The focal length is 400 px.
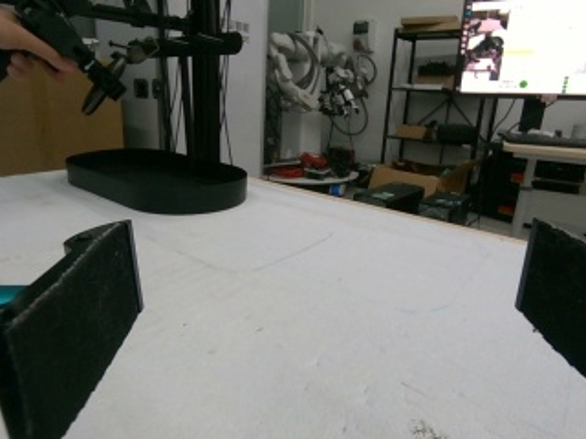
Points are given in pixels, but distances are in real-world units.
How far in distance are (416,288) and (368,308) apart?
0.052 meters

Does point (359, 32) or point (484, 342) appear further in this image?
point (359, 32)

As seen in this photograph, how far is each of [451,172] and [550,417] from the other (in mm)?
2441

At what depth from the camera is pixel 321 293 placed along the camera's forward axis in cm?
27.7

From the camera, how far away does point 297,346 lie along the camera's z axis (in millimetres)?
218

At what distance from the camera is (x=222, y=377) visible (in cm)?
19.2

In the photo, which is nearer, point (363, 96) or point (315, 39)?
point (315, 39)

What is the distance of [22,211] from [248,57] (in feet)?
7.119

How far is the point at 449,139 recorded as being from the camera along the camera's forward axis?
2.779 metres

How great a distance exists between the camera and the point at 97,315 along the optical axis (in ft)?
0.246

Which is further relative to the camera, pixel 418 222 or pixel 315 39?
pixel 315 39

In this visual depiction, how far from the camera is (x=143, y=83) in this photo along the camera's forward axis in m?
2.292

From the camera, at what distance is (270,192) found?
1.755ft

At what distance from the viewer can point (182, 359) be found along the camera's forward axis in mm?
203

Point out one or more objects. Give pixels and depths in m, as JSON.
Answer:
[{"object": "monitor", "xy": [561, 46], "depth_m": 1.395}]

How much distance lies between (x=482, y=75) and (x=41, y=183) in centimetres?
155.8

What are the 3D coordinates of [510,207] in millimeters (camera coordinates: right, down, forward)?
(1376, -76, 2544)

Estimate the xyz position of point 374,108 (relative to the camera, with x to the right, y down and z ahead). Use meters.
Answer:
(0.671, -0.916, 3.299)
